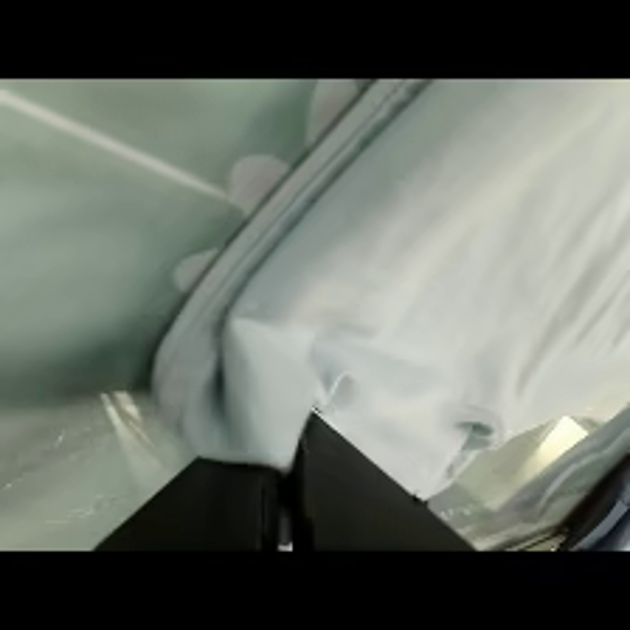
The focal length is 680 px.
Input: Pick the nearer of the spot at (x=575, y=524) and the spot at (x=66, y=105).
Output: The spot at (x=66, y=105)
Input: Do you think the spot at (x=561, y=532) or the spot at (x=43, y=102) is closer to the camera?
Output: The spot at (x=43, y=102)
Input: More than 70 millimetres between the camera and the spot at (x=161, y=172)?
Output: Yes
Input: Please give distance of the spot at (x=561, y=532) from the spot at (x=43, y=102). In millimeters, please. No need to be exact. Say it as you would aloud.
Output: Seven hundred eighty-one millimetres
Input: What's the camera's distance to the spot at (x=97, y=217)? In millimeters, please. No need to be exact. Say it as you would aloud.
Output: One hundred fourteen millimetres
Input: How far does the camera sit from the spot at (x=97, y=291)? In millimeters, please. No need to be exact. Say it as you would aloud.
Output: One hundred twenty-three millimetres
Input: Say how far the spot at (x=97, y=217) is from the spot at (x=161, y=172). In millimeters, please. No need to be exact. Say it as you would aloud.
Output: Thirteen millimetres
